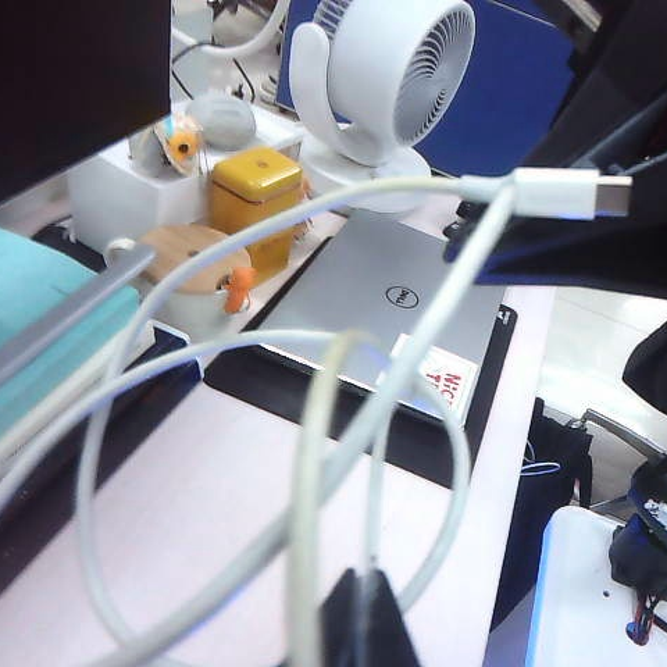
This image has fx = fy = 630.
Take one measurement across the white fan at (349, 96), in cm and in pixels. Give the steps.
Actual span ≈ 21.5 cm
Edges: (293, 96), (453, 96)
Span in the image = 453 - 293 = 160 px
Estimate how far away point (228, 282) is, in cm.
59.5
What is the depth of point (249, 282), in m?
0.59
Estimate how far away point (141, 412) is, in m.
0.52
